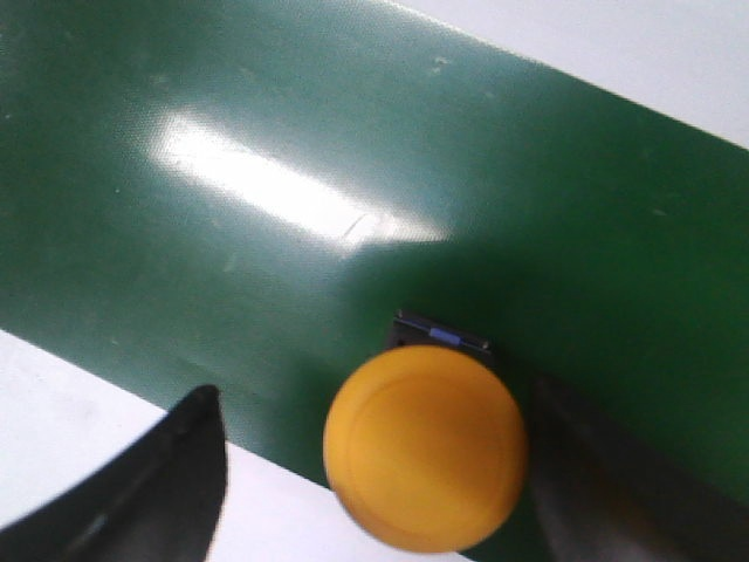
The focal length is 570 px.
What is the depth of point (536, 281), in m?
0.18
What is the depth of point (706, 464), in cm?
17.3
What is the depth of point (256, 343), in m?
0.18
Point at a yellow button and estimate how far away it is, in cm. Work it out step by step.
Pixel: (425, 444)
Endpoints: (324, 449), (527, 449)
Span in pixels = 527 - 324 = 203 px
Real span ≈ 3.7 cm
Distance from the camera = focal length * real span / span in pixels = 570 * 3.7 / 203 = 10.4 cm
